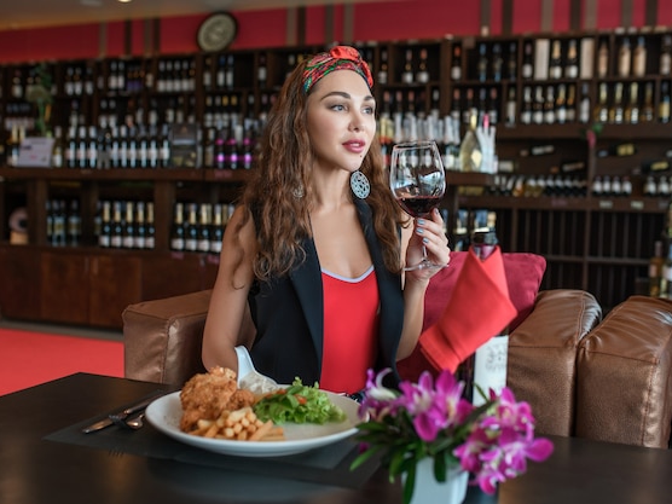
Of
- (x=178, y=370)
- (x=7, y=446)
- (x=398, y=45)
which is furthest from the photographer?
(x=398, y=45)

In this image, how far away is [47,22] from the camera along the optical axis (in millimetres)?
9241

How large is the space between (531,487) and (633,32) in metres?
6.41

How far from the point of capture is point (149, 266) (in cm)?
542

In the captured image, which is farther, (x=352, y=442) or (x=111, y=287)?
(x=111, y=287)

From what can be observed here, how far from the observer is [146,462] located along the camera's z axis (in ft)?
3.33

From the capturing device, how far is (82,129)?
19.3 feet

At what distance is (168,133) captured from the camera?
5606 millimetres

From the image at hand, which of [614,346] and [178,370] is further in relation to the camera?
[178,370]

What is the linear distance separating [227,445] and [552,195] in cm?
629

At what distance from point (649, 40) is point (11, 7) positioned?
22.4 ft

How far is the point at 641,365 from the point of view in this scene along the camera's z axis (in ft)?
5.11

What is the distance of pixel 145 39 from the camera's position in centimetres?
887

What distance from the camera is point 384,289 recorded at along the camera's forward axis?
1724 millimetres

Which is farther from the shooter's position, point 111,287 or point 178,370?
point 111,287

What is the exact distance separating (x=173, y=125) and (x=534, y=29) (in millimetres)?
3794

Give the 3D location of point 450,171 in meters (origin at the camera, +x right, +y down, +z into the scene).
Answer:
(0.66, -0.47, 4.27)

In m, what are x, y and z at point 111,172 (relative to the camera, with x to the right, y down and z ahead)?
(-1.65, -0.59, 5.53)

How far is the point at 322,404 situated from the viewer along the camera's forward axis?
112cm

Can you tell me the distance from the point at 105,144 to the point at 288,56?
2795 mm

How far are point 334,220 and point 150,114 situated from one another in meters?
7.04

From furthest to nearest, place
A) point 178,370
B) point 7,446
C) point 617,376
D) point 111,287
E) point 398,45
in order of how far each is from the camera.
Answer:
1. point 398,45
2. point 111,287
3. point 178,370
4. point 617,376
5. point 7,446

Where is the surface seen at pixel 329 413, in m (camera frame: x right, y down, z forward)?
(-0.01, 0.25, 1.13)
